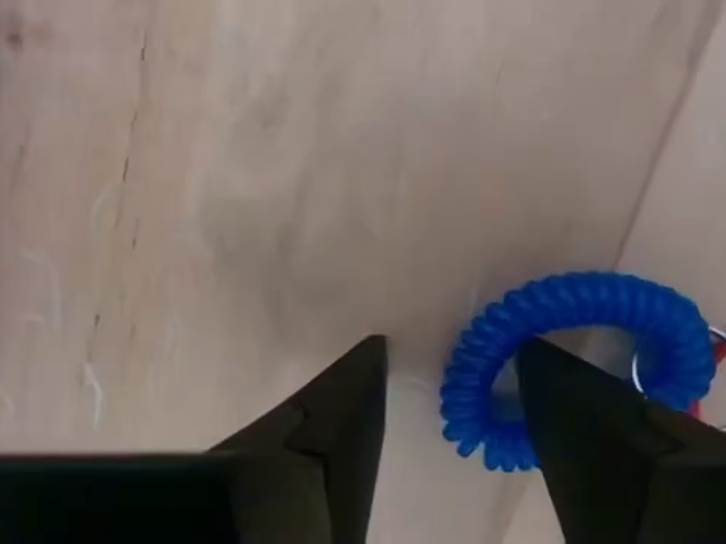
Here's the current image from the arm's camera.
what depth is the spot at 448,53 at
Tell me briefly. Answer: I'd estimate 89 mm.
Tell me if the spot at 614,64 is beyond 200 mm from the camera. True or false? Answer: False
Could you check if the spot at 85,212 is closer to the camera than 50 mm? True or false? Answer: False
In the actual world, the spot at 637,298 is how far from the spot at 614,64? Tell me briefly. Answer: approx 44 mm
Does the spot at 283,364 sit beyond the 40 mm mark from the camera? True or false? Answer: True
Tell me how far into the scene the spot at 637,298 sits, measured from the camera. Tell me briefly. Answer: It's 89 mm away.
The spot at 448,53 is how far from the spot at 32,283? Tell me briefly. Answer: It's about 96 mm.
